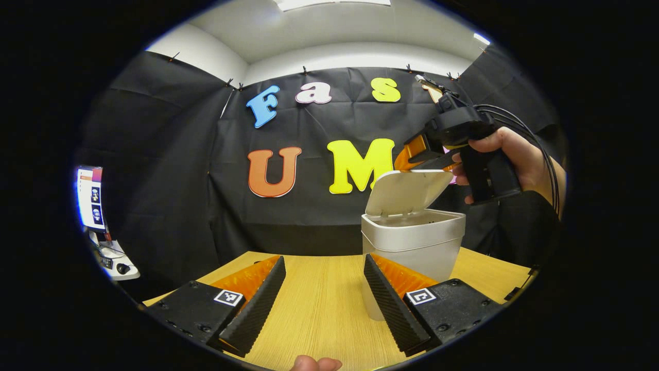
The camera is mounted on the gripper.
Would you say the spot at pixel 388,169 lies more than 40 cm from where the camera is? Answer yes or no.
yes
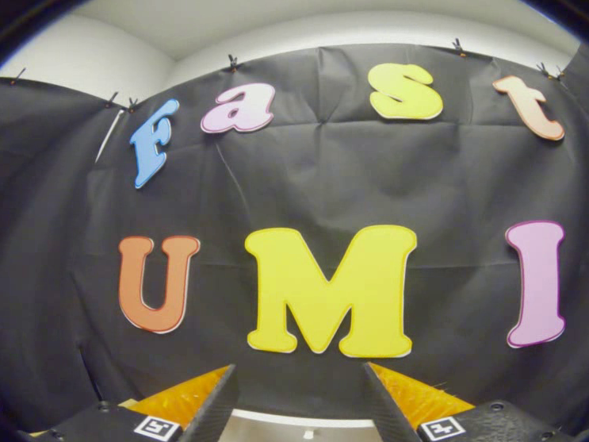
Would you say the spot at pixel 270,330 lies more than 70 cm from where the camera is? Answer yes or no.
no
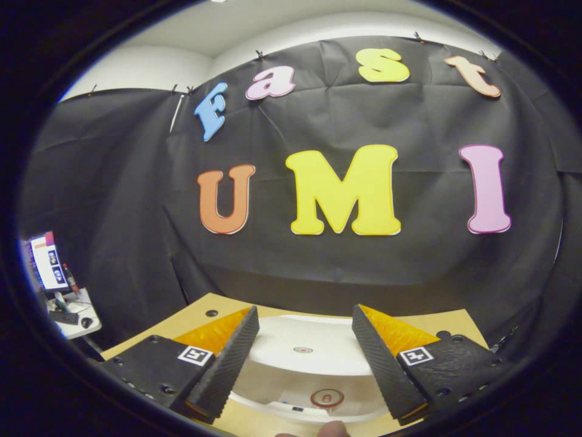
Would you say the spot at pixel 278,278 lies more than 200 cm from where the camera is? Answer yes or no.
no
